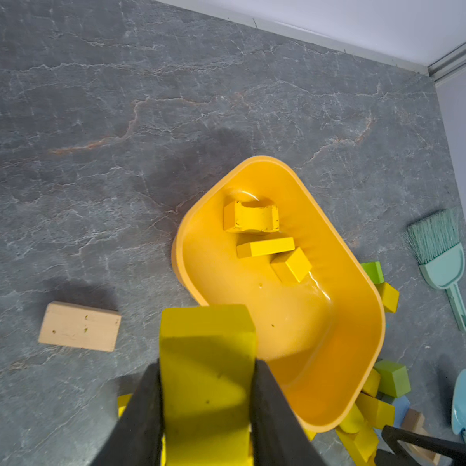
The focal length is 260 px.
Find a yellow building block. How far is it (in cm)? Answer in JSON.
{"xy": [207, 354], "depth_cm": 8.0}
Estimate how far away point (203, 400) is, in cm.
8.3
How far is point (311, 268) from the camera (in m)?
0.336
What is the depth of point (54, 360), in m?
0.233
